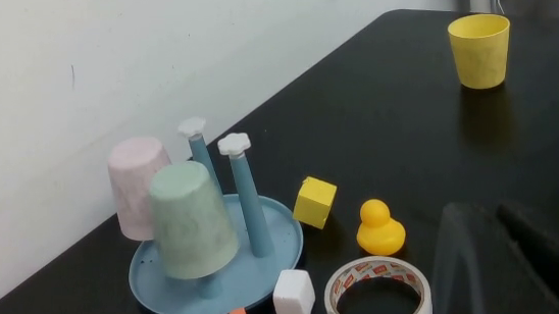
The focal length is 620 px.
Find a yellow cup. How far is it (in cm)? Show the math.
Location: (477, 49)
Edges: (478, 14), (478, 89)
Span in the image = 89 − 14 = 75 px
Actual span ≈ 10.9 cm
Distance = focal length × actual span ÷ span in the image = 620 × 10.9 ÷ 75 = 90.1 cm
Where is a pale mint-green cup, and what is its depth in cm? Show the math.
Location: (192, 217)
Edges: (170, 165), (208, 274)
Span in the image = √((208 − 170)² + (274 − 165)²) = 115 px
Actual span ≈ 10.2 cm
Distance = focal length × actual span ÷ span in the image = 620 × 10.2 ÷ 115 = 55.0 cm
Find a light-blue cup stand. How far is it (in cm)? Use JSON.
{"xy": [272, 224], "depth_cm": 68.1}
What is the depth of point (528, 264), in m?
0.091
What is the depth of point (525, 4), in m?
1.809
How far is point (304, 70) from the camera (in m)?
1.070
